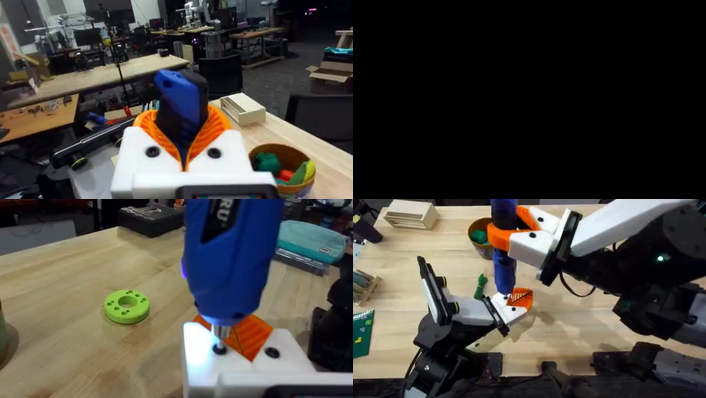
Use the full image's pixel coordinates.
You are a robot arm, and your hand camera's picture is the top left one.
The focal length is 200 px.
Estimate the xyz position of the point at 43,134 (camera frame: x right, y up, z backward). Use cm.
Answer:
(-80.8, -22.4, -120.3)

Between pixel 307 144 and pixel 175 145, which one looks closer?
pixel 175 145

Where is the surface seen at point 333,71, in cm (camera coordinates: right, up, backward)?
(202.3, 32.7, -263.6)

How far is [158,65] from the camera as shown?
90.33 inches

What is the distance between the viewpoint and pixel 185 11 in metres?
4.924

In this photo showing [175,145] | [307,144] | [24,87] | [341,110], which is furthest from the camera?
[24,87]

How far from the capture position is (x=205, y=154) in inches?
5.33

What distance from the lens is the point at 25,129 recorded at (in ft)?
4.110

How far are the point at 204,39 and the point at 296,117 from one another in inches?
128.03

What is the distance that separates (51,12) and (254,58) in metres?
4.884

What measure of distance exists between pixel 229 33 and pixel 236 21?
30.9cm

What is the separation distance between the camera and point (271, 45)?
4422 millimetres

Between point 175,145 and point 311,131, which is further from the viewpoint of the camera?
point 311,131

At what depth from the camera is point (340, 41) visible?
282.4cm

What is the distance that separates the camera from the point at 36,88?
2.068 meters

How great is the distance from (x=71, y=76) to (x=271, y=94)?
2.674m

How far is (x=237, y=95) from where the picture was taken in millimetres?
909

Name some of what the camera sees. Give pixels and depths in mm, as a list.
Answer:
- cardboard box (325,75): 2588 mm
- black office chair (221,75): 1817 mm
